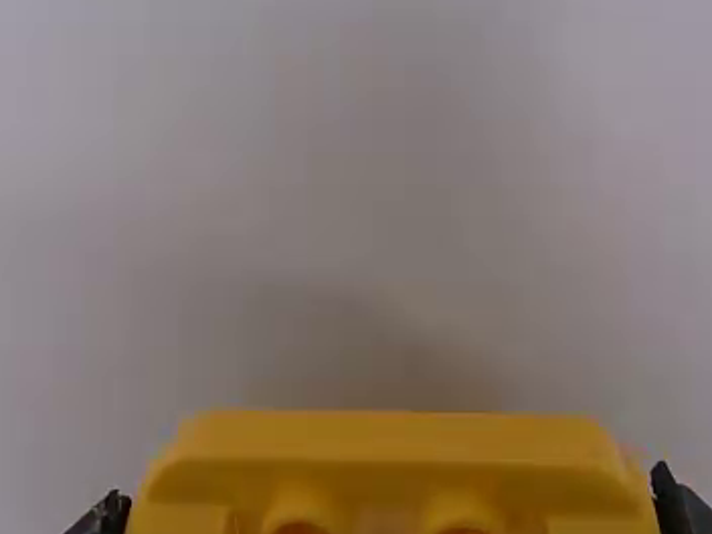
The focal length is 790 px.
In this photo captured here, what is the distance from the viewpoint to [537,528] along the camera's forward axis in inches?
3.07

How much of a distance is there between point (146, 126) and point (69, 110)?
0.037 ft

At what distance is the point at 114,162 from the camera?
11.3 centimetres

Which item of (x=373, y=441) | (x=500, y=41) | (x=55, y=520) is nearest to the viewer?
(x=373, y=441)

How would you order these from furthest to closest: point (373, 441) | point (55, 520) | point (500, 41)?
point (55, 520) → point (500, 41) → point (373, 441)

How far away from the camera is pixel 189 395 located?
0.122 m

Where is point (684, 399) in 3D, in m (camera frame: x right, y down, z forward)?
(0.048, 0.019, 0.115)

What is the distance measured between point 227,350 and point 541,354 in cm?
4.7

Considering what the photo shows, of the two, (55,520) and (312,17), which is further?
(55,520)

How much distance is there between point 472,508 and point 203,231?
0.187 feet

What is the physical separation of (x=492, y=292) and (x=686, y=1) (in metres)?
0.046

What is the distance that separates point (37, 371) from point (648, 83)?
99 millimetres

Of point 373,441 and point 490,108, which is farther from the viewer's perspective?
point 490,108

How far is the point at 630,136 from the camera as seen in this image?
105mm

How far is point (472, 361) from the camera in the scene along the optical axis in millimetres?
116

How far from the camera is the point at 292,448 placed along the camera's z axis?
0.268 ft

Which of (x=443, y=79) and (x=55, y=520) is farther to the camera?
(x=55, y=520)

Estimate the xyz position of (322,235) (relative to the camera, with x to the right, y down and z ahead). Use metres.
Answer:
(-0.005, -0.004, 0.113)

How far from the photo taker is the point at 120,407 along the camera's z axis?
124 millimetres

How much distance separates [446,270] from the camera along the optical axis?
4.45 inches

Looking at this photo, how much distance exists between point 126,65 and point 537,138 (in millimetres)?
57

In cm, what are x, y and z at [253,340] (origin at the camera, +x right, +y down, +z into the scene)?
(-1.5, 1.1, 11.9)

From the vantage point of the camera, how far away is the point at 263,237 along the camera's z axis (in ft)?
0.374
